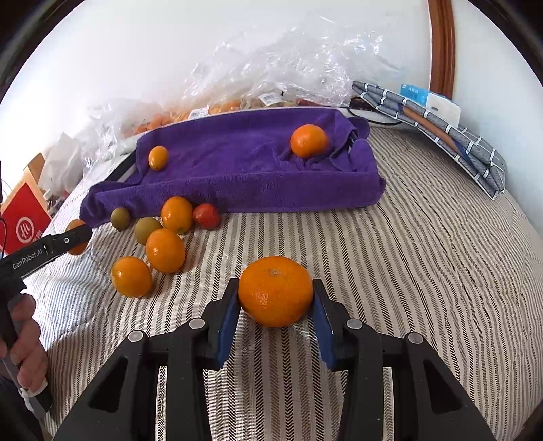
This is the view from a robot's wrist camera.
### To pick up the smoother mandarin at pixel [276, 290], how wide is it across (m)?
0.039 metres

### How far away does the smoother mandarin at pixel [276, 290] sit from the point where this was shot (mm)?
98 millimetres

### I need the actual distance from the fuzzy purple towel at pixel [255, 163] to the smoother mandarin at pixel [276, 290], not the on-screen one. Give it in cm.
17.7 centimetres

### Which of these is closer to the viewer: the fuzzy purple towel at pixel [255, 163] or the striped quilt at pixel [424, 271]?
the striped quilt

